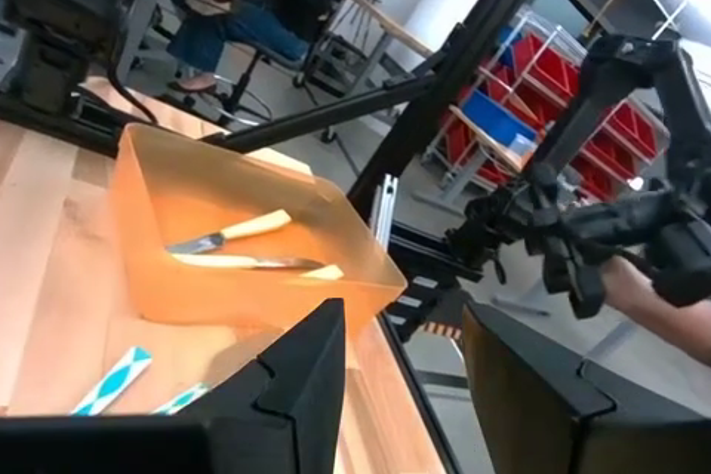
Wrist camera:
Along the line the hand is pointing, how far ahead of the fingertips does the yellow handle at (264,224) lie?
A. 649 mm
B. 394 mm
B.
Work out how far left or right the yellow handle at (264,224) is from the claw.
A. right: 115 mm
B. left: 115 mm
B.
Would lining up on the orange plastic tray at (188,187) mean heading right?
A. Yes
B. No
B.
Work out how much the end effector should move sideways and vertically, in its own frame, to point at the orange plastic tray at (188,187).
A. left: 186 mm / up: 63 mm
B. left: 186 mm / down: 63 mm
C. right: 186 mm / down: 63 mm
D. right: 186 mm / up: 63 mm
B.
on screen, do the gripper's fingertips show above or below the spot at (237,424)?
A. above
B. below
A.
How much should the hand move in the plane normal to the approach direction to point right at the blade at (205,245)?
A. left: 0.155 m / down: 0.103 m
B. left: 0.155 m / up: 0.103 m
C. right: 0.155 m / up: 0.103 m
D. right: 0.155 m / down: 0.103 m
A.
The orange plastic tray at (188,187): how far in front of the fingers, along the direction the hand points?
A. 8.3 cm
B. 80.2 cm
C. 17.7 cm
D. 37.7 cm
D.
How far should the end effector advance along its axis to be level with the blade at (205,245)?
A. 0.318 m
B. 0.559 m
A.
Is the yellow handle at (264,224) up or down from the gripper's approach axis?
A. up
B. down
B.
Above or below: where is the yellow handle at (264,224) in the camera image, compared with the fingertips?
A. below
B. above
B.
